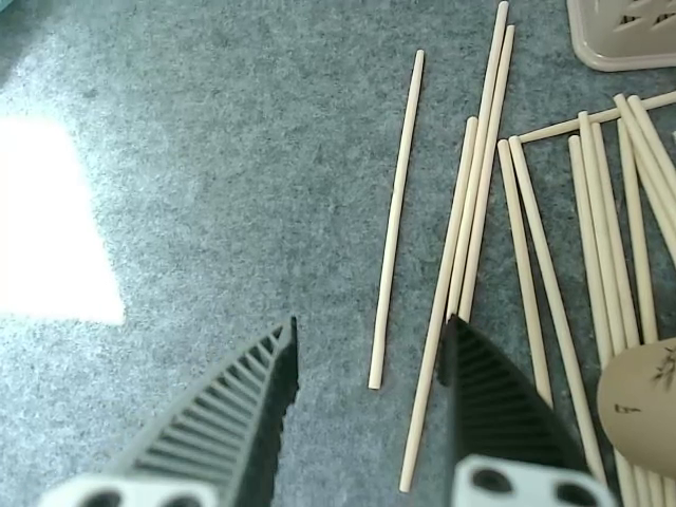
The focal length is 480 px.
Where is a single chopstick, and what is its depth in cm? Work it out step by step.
Pixel: (396, 222)
Endpoints: (373, 389), (417, 51)
Apparent span = √((417 - 373)² + (389 - 51)²) = 341 px
Real span ≈ 19.3 cm
Depth = focal length × real span / apparent span = 480 × 19.3 / 341 = 27.2 cm
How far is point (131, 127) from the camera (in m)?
0.303
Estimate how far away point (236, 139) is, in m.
0.288
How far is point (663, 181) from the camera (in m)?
0.236
